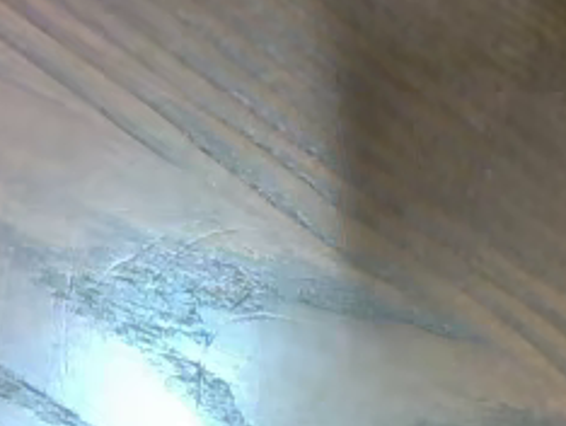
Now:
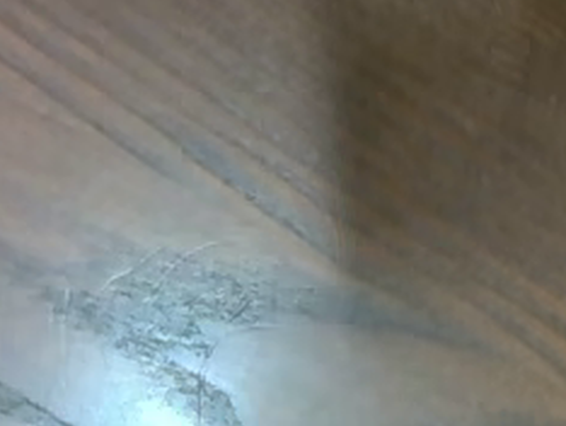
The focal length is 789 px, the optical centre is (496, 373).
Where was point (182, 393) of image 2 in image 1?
[181, 380]
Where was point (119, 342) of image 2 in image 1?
[120, 328]
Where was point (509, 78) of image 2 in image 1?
[515, 73]
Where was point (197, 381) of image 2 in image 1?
[196, 368]
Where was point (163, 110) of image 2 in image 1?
[169, 96]
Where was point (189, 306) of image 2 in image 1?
[191, 293]
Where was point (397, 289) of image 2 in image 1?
[399, 281]
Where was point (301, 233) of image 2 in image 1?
[304, 223]
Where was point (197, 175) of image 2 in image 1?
[201, 162]
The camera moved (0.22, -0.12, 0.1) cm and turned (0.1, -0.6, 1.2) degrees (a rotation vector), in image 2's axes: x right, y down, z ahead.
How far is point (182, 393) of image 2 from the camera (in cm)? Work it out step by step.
Match in image 1: (181, 380)
Lens distortion: small
Corrected for the turn = (181, 380) rotated by (-0.1, 0.6, -1.2) degrees = (191, 388)
Parallax in x = 191 - 182 = 9 px, too small to triangulate
Depth by eye ≈ 21.6 cm
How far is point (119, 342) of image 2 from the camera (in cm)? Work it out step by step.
Match in image 1: (120, 328)
Lens distortion: small
Corrected for the turn = (120, 328) rotated by (-0.1, 0.6, -1.2) degrees = (129, 337)
Parallax in x = 129 - 119 = 10 px
Pixels from centre = 129 - 496 = -367 px
Depth = (focal length · move right - pixels from centre · move ahead) / parallax = (789 · 0.22 - (-367) · 0.1) / 10 = (173.58 - (-36.7)) / 10 = 210.28 / 10 = 21.0 cm
